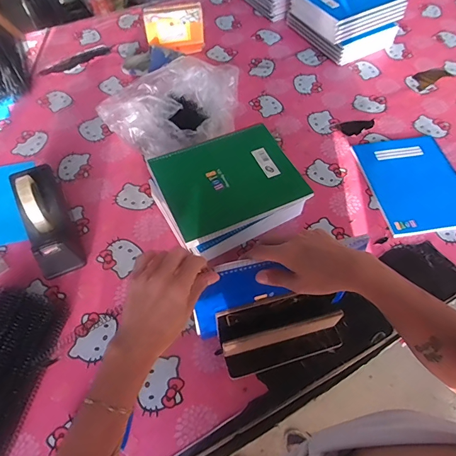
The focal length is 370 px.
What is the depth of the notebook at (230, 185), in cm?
68.4
